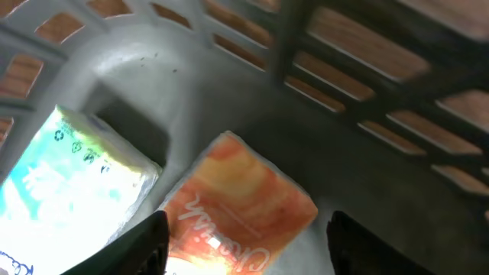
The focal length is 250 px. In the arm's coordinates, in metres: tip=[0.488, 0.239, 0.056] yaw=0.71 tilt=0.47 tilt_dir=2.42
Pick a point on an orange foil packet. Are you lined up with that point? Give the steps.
Orange foil packet: pixel (244, 202)
Going straight down, the gripper lands at: (244, 224)
Offset right in the image ≈ 0.000 m
Offset up in the image ≈ 0.008 m
Image right, in the arm's axes = (cos(yaw), sin(yaw)) = (cos(0.71), sin(0.71)) = (0.758, 0.652)
Image up, in the arm's axes = (-sin(yaw), cos(yaw)) = (-0.652, 0.758)
Move = offset right × image right + offset up × image up = 0.000 × (0.758, 0.652) + 0.008 × (-0.652, 0.758) = (-0.005, 0.006) m
Target = tip + move = (0.488, 0.239) + (-0.005, 0.006) = (0.483, 0.245) m
Distance to move = √((-0.005)² + 0.006²) = 0.008 m
Lined up (within 0.02 m)? 0.008 < 0.02, so yes
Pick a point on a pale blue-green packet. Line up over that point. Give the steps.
Pale blue-green packet: pixel (72, 179)
Going straight down, the gripper lands at: (244, 224)
Offset right in the image ≈ -0.072 m
Offset up in the image ≈ 0.014 m
Image right, in the arm's axes = (cos(yaw), sin(yaw)) = (cos(0.71), sin(0.71)) = (0.758, 0.652)
Image up, in the arm's axes = (-sin(yaw), cos(yaw)) = (-0.652, 0.758)
Move = offset right × image right + offset up × image up = -0.072 × (0.758, 0.652) + 0.014 × (-0.652, 0.758) = (-0.064, -0.036) m
Target = tip + move = (0.488, 0.239) + (-0.064, -0.036) = (0.424, 0.203) m
Distance to move = √((-0.064)² + (-0.036)²) = 0.073 m
Already lined up (within 0.02 m)? 0.073 ≥ 0.02, so no
